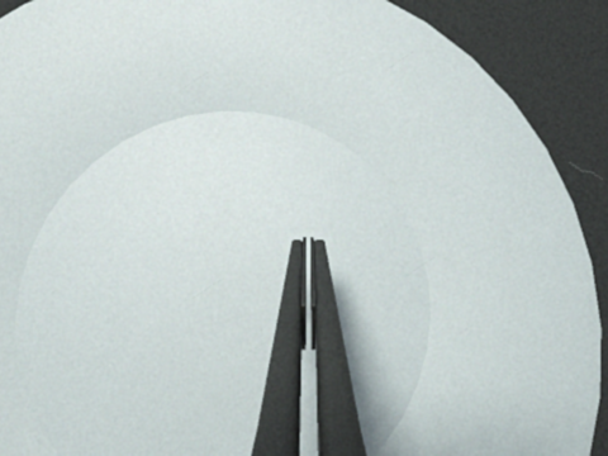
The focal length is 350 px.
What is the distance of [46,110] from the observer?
0.11 meters

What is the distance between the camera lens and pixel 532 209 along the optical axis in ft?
0.37

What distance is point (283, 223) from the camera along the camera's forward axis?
11.7cm

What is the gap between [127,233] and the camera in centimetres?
11.4

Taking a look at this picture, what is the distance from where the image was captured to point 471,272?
0.11 metres

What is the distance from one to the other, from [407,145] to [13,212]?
0.13 meters

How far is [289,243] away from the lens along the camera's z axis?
0.12 meters

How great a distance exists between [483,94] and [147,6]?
115 millimetres

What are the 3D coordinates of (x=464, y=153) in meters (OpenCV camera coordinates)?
(0.054, -0.025, 0.116)

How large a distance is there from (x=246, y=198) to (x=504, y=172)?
8.6 cm

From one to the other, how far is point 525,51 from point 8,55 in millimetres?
182

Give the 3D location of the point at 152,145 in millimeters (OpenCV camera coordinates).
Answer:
(-51, -28, 120)

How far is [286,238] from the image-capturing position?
0.382ft

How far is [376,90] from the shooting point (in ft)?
0.39

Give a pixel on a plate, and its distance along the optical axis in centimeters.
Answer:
(180, 217), 11.6 centimeters
